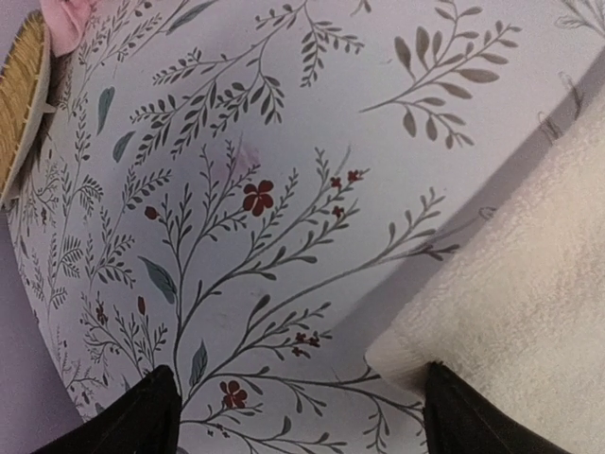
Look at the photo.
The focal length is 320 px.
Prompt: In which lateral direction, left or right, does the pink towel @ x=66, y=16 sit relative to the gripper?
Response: left

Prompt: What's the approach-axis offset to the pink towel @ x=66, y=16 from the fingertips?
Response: 16.6 centimeters

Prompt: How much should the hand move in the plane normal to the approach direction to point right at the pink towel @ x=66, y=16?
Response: left: 18.8 centimeters / up: 16.1 centimeters

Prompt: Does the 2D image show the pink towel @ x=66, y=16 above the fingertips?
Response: yes

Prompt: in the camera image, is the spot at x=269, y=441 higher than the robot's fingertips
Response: no

